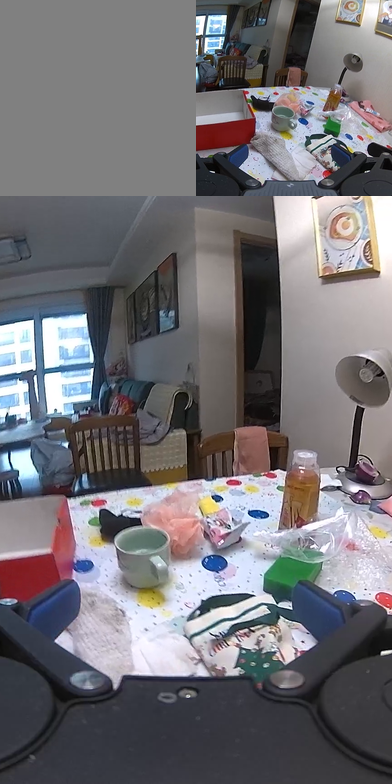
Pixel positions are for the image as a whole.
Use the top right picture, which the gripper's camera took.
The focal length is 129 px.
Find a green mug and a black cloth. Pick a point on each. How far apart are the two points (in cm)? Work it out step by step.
Green mug: at (282, 118), depth ~ 45.0 cm
Black cloth: at (260, 102), depth ~ 58.4 cm
Difference across the image ~ 13.1 cm
Depth difference = 58.4 - 45.0 = 13.4 cm
Distance = sqrt(difference across the image**2 + depth difference**2) = sqrt(13.1**2 + 13.4**2) = 18.7 cm
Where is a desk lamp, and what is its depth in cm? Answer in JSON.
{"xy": [353, 63], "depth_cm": 72.5}
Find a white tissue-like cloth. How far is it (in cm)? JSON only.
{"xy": [303, 162], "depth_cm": 37.6}
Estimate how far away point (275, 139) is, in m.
0.370
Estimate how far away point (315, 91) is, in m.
0.964
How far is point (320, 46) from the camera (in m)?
1.224
